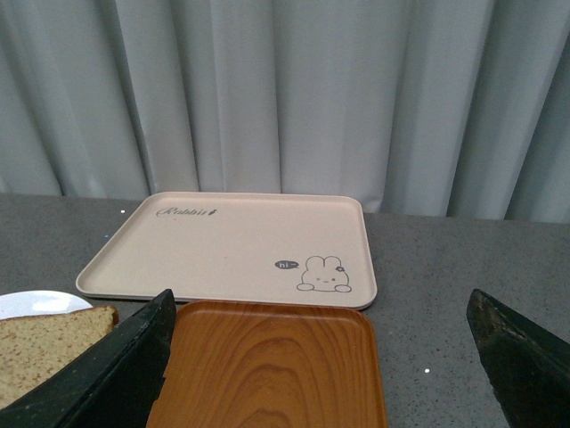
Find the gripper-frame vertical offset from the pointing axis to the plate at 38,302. The gripper should go 0.217 metres down.
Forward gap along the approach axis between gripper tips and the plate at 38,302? About 0.224 metres along the axis.
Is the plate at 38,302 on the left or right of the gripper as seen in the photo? Easy: left.
